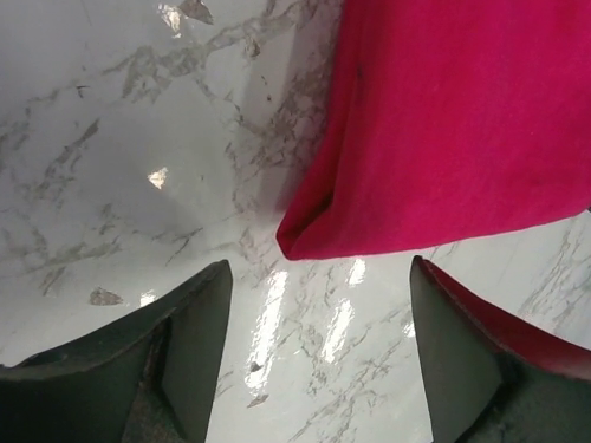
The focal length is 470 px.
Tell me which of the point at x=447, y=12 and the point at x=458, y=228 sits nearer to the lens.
The point at x=447, y=12.
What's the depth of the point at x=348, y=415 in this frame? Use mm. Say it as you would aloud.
Two hundred seventy-nine millimetres.
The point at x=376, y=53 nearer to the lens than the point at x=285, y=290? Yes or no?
Yes.
